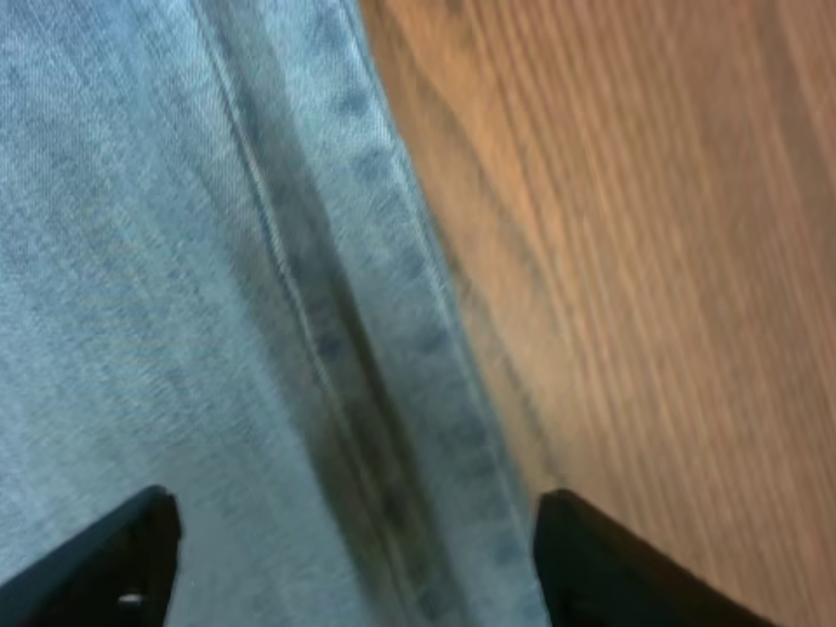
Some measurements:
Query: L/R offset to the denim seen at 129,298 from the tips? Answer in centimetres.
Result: Left 6.1 centimetres
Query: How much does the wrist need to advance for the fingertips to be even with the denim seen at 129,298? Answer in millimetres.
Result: 67 millimetres
